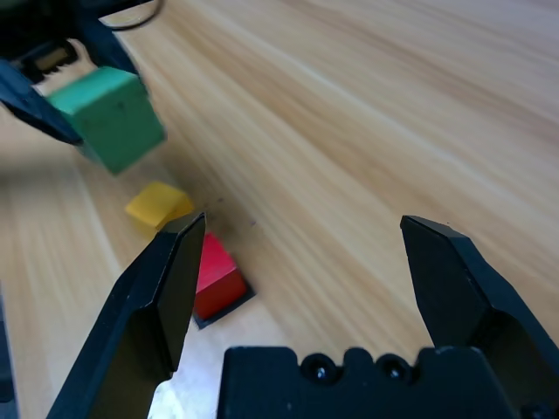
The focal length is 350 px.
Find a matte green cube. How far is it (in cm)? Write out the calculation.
Pixel: (106, 105)
Edge pixels: (81, 135), (147, 93)
Apparent span = √((147 - 81)² + (135 - 93)²) = 78 px
Actual span ≈ 4.4 cm
Depth = focal length × actual span / apparent span = 350 × 4.4 / 78 = 19.7 cm
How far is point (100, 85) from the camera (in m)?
0.189
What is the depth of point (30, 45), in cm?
21.0
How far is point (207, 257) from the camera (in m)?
0.246
